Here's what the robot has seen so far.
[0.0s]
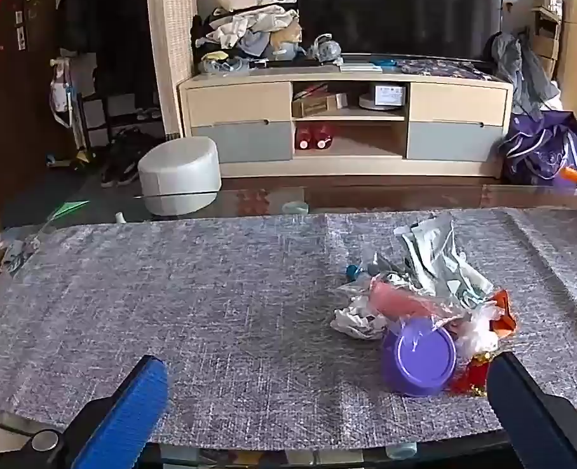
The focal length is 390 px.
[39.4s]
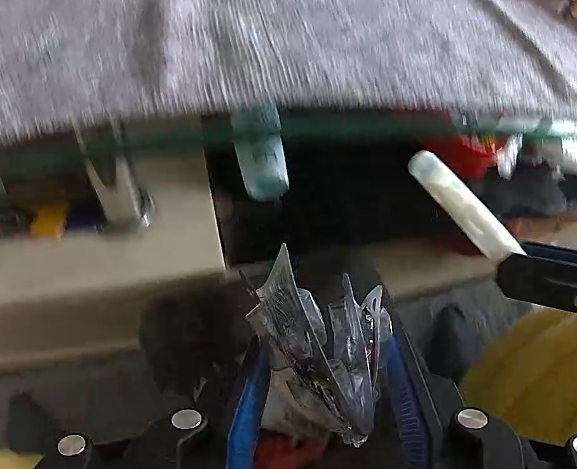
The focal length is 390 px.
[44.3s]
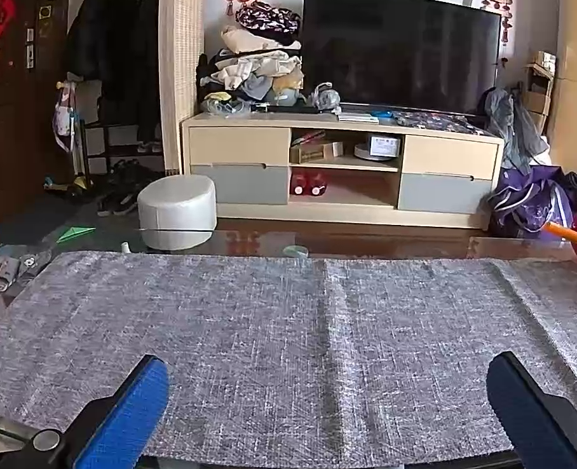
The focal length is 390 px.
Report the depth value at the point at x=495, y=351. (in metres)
0.44 meters.
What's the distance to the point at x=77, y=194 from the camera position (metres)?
2.12 meters.
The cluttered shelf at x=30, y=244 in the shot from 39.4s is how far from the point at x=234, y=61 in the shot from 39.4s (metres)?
0.23 meters.
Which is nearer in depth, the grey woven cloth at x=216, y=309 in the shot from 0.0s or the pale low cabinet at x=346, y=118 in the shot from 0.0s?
The grey woven cloth.
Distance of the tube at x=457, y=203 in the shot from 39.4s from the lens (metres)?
0.17 meters.
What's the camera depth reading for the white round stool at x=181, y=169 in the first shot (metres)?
1.35 meters.
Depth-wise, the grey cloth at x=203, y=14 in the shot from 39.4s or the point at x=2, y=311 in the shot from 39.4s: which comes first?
The grey cloth at x=203, y=14 in the shot from 39.4s.
